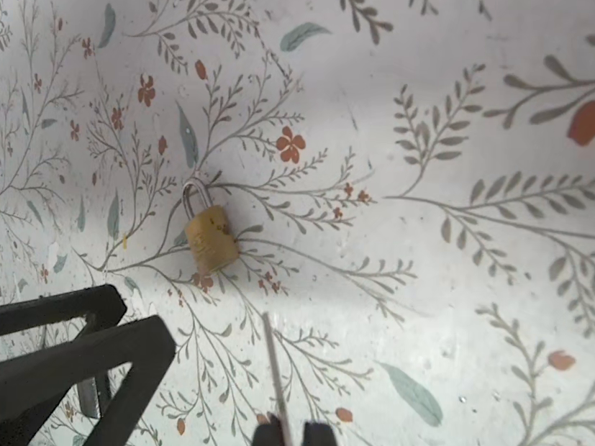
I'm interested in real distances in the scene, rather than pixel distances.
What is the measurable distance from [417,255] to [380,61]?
0.060 meters

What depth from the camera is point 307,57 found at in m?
0.174

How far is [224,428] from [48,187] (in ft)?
0.713

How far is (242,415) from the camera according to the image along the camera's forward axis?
0.789ft

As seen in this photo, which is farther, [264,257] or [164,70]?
[164,70]

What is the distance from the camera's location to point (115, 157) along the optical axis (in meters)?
0.283

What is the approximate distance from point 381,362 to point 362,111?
8.4 cm

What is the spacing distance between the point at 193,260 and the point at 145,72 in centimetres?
9.5

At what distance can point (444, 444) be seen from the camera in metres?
0.166

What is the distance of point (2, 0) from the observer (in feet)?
1.189

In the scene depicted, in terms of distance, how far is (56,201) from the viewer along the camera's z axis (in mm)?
353

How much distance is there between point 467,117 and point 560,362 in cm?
6.8

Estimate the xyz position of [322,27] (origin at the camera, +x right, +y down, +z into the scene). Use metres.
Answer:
(0.009, -0.066, 0.167)

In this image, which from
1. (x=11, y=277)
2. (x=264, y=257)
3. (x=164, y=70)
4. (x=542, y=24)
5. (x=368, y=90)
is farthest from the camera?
(x=11, y=277)

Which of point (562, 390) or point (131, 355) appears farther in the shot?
point (131, 355)

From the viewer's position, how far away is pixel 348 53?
0.161 metres

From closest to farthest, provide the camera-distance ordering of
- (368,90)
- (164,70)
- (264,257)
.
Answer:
(368,90) → (264,257) → (164,70)

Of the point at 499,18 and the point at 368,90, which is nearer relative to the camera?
the point at 499,18

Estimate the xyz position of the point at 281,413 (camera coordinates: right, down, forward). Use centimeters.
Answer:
(-0.6, 6.7, 19.1)

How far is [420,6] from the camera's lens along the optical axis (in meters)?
0.141

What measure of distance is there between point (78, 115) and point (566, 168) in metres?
0.284

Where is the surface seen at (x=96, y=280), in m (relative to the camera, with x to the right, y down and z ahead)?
(-0.134, 0.034, 0.326)

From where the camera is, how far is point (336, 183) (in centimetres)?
17.6
